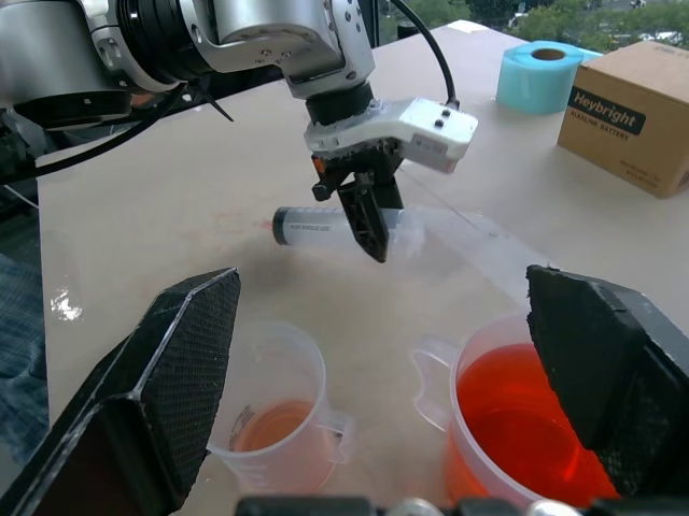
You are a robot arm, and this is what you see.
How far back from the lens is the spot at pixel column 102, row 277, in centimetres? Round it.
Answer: 41 cm.
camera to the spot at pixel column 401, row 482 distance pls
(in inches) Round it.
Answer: 10 in.
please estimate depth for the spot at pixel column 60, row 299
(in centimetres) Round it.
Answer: 39 cm.
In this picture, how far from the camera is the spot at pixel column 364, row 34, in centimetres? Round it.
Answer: 27 cm.
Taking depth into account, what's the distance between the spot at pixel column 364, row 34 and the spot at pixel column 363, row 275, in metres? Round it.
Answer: 0.18 m.
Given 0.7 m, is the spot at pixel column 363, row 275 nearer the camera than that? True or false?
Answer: True.
